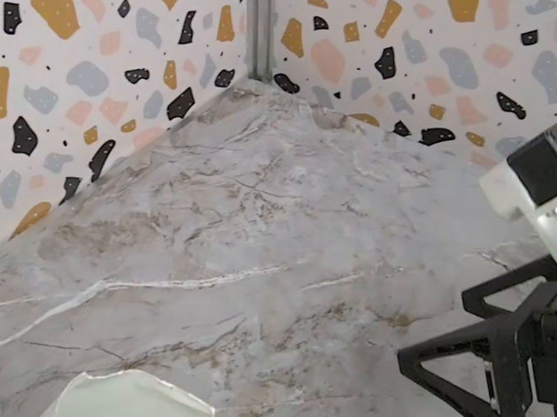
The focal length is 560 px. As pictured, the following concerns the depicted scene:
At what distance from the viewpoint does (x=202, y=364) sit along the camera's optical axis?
0.48 metres

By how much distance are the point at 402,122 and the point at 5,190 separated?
0.54 metres

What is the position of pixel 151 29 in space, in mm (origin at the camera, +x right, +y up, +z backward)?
(-160, 204, -698)

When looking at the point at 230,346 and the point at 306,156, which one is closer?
the point at 230,346

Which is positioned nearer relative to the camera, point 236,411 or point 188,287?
point 236,411

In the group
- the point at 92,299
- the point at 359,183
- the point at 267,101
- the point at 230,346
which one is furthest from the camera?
the point at 267,101

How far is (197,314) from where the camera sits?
0.52 metres

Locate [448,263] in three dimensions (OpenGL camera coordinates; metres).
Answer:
(0.171, -0.055, -0.590)

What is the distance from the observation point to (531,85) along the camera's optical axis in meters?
0.71

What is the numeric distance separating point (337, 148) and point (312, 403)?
13.97 inches

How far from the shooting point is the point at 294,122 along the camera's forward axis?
777 millimetres

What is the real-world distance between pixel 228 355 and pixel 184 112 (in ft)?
1.36

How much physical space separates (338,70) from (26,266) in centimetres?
51.3

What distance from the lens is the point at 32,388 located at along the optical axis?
45.8cm

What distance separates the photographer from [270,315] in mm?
528

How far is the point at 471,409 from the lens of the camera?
1.055ft

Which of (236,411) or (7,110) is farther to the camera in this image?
(7,110)

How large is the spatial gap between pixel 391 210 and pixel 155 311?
28.7cm

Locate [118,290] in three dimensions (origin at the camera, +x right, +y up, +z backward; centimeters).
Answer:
(-16.0, -7.8, -54.1)

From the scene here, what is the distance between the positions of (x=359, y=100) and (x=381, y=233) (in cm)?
29.3

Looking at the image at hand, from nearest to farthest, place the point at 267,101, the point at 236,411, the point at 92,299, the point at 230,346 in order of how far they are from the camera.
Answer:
the point at 236,411 < the point at 230,346 < the point at 92,299 < the point at 267,101

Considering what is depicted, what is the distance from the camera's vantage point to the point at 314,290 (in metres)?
0.55

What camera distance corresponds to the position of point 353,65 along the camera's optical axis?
2.732 ft
